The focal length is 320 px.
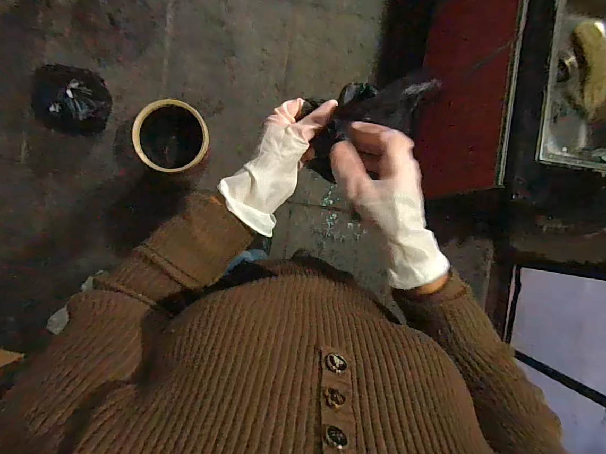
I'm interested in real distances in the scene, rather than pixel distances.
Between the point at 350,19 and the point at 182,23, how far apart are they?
0.757 meters

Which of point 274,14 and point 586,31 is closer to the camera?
point 586,31

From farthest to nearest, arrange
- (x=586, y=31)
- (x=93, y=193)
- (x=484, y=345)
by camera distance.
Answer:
(x=93, y=193), (x=586, y=31), (x=484, y=345)

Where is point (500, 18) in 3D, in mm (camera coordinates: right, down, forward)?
(755, -798, 1228)

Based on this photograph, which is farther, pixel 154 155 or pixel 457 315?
pixel 154 155

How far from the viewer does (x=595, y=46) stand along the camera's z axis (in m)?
0.965

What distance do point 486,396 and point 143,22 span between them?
173.1 centimetres

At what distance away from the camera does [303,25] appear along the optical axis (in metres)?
1.451

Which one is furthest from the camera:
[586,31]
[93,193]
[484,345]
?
[93,193]

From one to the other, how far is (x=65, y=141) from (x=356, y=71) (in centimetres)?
122.8

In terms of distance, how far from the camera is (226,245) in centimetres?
39.2

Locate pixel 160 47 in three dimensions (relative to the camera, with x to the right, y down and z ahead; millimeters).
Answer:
(-627, -791, 1413)

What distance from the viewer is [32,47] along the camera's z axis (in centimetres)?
126.9

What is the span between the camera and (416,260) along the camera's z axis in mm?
351

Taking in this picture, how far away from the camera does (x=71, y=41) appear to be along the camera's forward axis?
1318mm

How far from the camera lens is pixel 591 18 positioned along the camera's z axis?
3.176ft

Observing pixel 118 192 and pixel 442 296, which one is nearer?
pixel 442 296

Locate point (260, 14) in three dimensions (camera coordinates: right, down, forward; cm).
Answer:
(-19.1, -96.4, 145.1)

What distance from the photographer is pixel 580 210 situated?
936 millimetres

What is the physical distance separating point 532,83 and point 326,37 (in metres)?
0.964

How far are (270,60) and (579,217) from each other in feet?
4.136

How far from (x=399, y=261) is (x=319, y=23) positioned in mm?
1478

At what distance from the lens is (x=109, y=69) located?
134.8 centimetres
